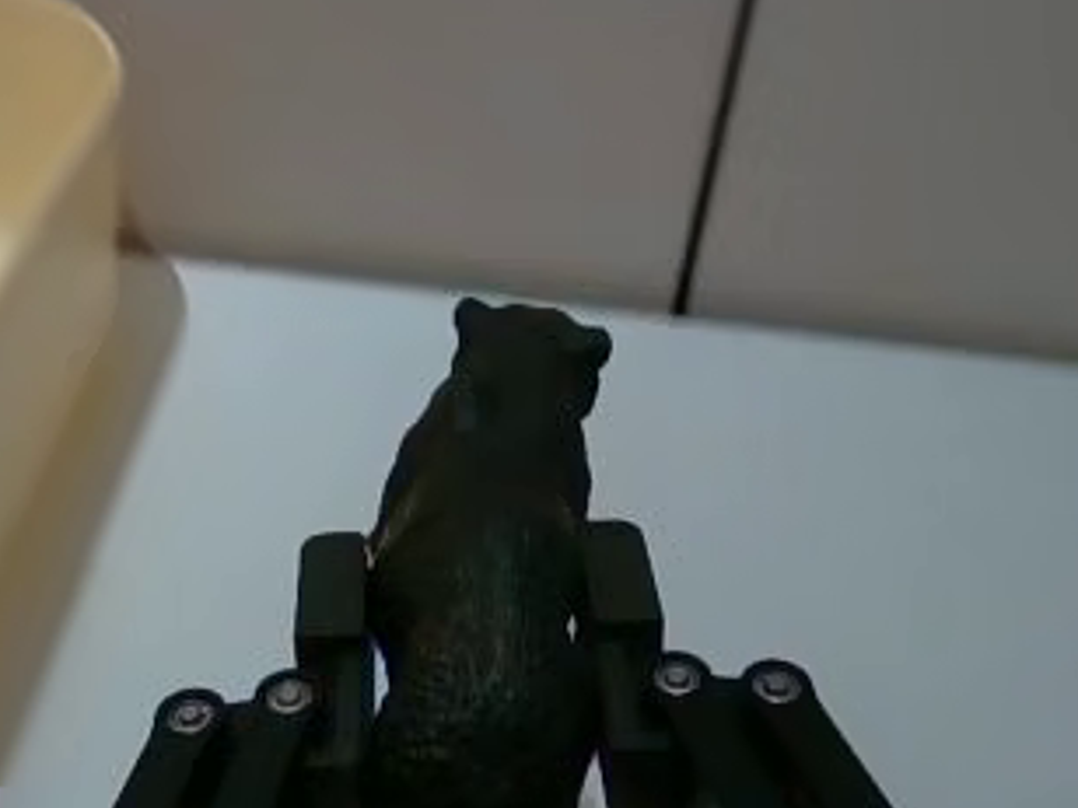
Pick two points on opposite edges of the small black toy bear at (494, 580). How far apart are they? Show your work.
True size ≈ 2.5 cm
Opposite edges: (367, 576), (581, 584)
Size in the image = √((581 − 367)² + (584 − 576)²) = 214 px
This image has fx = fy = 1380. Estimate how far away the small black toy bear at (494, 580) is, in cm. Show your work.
Distance = focal length × true size / size in the image = 1380 × 2.5 / 214 = 16.1 cm
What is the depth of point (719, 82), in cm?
36.2
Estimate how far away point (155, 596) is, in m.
0.301
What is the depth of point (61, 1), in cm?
33.6
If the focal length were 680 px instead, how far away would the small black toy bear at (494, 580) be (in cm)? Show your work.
Distance = focal length × true size / size in the image = 680 × 2.5 / 214 = 7.9 cm
